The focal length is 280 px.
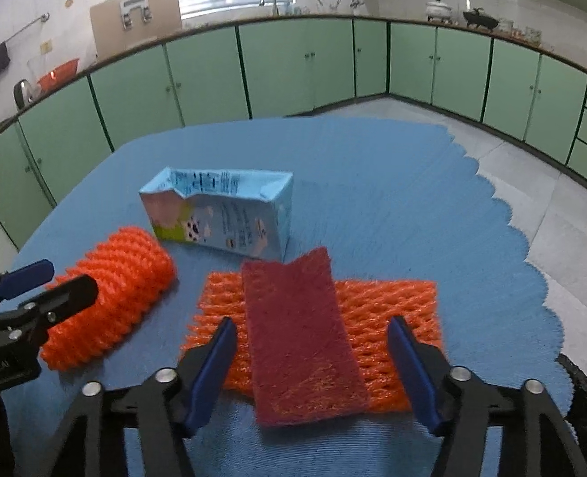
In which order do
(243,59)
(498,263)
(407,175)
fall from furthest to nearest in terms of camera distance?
1. (243,59)
2. (407,175)
3. (498,263)

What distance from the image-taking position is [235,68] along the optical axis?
4.542 feet

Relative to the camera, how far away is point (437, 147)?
0.856ft

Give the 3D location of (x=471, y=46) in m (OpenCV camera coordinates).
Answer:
(1.215, -1.385, 1.282)

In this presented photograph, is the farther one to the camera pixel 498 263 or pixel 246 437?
pixel 498 263

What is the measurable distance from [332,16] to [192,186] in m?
2.031

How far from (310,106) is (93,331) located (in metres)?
1.989

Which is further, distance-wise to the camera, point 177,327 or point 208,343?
point 177,327

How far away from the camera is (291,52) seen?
1.494m

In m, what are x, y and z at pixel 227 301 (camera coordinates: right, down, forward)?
(-0.034, 0.032, 0.136)

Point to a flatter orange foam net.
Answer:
(402,306)

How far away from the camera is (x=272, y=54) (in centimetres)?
144.3

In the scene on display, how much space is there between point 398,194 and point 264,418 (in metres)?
0.188

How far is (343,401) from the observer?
0.284 feet

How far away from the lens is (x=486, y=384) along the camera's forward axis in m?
0.058

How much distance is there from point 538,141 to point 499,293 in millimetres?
1997

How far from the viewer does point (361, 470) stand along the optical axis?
8.1 cm

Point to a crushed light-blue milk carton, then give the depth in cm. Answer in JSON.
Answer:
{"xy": [223, 216], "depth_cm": 17.5}

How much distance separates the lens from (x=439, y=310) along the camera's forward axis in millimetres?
131
